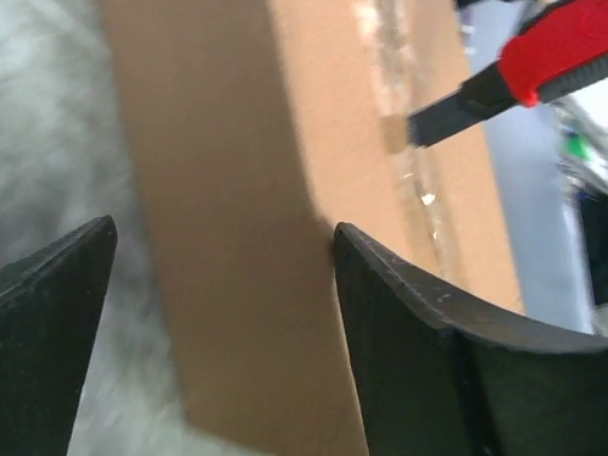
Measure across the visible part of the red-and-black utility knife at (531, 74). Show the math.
True size: about 2.7 cm
Opposite edges: (513, 37), (544, 102)
Size in the image = sqrt((544 - 513)^2 + (102 - 37)^2) = 72 px
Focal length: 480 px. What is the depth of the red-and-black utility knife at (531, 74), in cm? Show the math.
Distance from the camera = focal length * true size / size in the image = 480 * 2.7 / 72 = 18.0 cm
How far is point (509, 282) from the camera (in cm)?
24.4
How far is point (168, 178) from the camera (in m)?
0.202
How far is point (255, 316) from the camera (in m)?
0.173
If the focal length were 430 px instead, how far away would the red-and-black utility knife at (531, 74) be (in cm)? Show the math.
Distance from the camera = focal length * true size / size in the image = 430 * 2.7 / 72 = 16.1 cm
